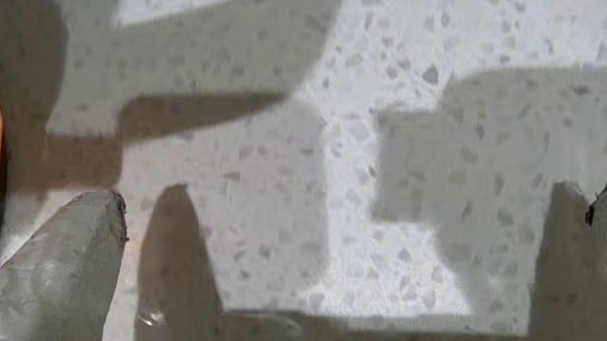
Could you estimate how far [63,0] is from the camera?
0.161m

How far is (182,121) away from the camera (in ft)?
0.479

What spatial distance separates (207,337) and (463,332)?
54mm

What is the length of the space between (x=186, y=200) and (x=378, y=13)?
6.3 cm

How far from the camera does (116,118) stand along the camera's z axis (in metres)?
0.148

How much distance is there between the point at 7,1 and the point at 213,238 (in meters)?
0.085

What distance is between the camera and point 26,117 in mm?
151

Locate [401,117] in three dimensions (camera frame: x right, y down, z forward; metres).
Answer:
(0.022, -0.012, 0.140)

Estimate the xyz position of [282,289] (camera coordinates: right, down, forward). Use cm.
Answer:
(-0.4, 2.6, 13.0)

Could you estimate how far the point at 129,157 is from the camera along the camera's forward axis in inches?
5.69

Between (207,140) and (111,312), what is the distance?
4.5cm

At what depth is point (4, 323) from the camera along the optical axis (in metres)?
0.084

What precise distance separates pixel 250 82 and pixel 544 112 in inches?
2.62

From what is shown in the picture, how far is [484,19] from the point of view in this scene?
5.72 inches

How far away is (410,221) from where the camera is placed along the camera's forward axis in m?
0.132

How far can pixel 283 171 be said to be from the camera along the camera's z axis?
0.456ft

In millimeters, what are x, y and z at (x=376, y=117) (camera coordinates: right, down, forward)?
(17, -12, 141)

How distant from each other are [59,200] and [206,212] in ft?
0.117
